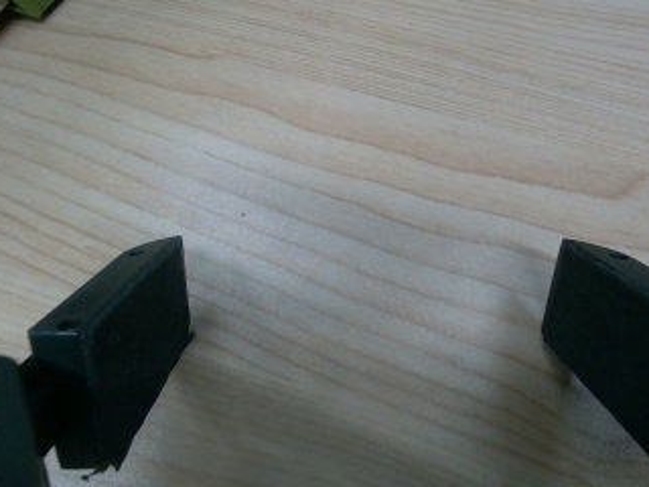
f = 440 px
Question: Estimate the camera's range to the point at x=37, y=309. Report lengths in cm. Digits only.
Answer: 10.2

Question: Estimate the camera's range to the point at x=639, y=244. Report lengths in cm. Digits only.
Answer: 11.0

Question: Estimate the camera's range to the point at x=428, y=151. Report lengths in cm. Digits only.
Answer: 12.4

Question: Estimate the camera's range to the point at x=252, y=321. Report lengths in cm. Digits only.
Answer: 10.1

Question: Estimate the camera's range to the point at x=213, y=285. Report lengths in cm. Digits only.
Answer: 10.5

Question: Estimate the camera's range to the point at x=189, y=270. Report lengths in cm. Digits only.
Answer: 10.7

